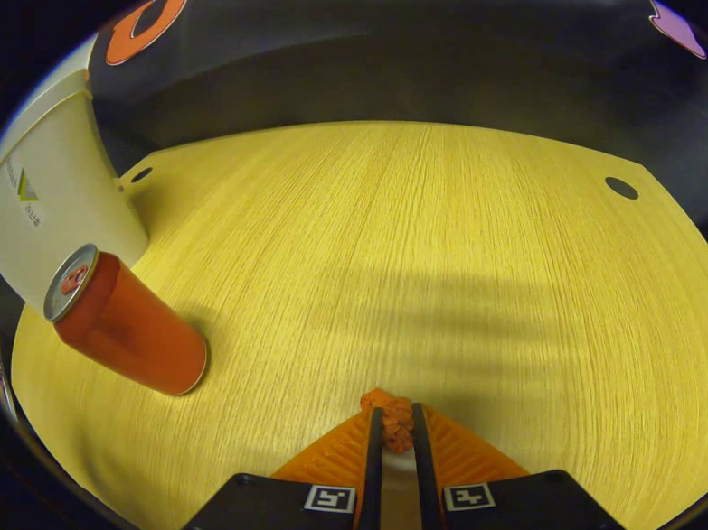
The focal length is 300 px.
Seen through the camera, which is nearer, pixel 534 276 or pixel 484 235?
pixel 534 276

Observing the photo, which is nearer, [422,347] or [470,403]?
[470,403]

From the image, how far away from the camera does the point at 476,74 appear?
11.91 inches

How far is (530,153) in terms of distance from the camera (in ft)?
1.023

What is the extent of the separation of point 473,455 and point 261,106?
57.4 centimetres

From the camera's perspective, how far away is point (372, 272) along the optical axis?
0.678 feet

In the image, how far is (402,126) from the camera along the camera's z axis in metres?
0.397

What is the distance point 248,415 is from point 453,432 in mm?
122

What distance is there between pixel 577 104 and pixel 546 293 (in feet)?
1.265

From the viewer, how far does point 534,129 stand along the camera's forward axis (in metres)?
0.355

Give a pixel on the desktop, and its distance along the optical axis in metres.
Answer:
[450, 255], 0.208 metres

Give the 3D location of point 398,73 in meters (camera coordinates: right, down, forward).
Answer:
(0.051, -0.325, 0.337)

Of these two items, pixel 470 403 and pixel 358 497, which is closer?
pixel 358 497

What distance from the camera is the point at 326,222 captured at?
251mm

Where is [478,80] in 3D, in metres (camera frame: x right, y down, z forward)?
(0.166, -0.313, 0.312)

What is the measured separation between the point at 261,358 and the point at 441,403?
11.6 cm

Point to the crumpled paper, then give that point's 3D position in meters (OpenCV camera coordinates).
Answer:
(394, 420), at (0.017, 0.082, 0.117)

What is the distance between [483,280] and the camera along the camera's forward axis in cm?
18.8

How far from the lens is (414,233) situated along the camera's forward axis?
8.97 inches
